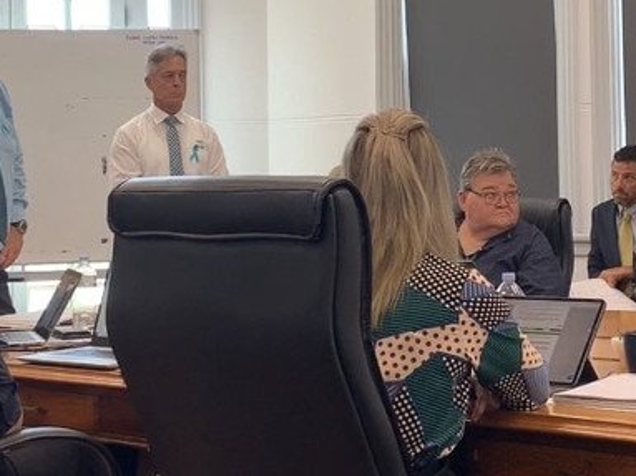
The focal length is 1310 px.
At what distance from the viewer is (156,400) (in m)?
1.83

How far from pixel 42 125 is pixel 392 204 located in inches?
180

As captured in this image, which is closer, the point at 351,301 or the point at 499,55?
the point at 351,301

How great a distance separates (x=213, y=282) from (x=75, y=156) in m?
4.72

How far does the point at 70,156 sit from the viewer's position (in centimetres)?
630

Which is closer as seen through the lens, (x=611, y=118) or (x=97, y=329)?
(x=97, y=329)

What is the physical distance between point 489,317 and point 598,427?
235mm

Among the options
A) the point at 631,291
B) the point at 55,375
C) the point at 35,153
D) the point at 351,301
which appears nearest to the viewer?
the point at 351,301

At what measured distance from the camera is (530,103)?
6390mm

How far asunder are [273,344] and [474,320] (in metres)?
0.37

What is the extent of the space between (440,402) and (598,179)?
446 cm

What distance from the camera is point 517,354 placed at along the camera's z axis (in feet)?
6.45

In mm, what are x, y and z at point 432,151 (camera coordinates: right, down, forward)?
(176, -132, 2003)

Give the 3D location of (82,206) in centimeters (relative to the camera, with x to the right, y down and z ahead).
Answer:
(-114, -15, 630)

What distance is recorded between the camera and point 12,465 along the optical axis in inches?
87.9

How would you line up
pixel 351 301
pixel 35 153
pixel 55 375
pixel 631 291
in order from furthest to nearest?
pixel 35 153, pixel 631 291, pixel 55 375, pixel 351 301

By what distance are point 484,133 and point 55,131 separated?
2115 mm

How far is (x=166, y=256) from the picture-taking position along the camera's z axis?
5.85 ft

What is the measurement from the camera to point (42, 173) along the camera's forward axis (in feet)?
20.5

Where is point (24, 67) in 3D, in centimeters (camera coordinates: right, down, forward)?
(-142, -82, 626)

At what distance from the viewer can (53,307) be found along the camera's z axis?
3200mm

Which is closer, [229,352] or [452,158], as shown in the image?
[229,352]

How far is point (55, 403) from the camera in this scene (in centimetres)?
263
